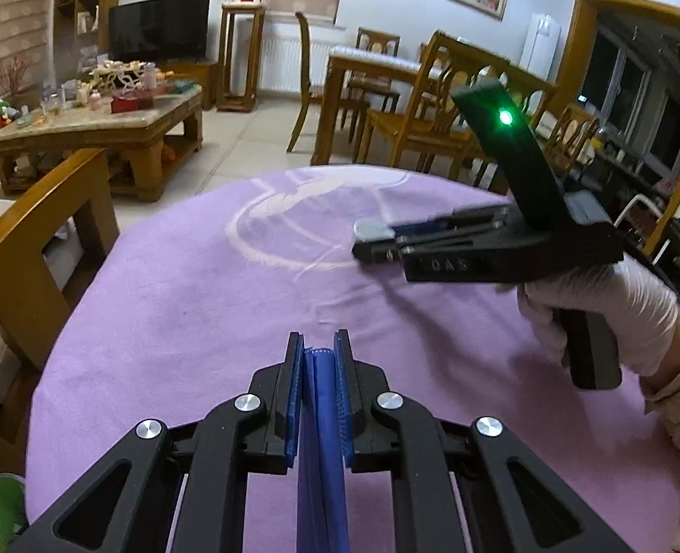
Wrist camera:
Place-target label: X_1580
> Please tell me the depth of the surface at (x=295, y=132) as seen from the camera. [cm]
207.1 cm
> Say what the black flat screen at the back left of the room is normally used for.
It is normally used for watching programmes and videos.
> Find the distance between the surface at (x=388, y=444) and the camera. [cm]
7.0 cm
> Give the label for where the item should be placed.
X_1580
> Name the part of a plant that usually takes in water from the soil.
The roots usually take in water from the soil.
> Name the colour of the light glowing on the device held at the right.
The glowing light is green.
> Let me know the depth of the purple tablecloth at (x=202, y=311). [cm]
19.4 cm
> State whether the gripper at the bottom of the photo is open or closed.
Closed on a blue item
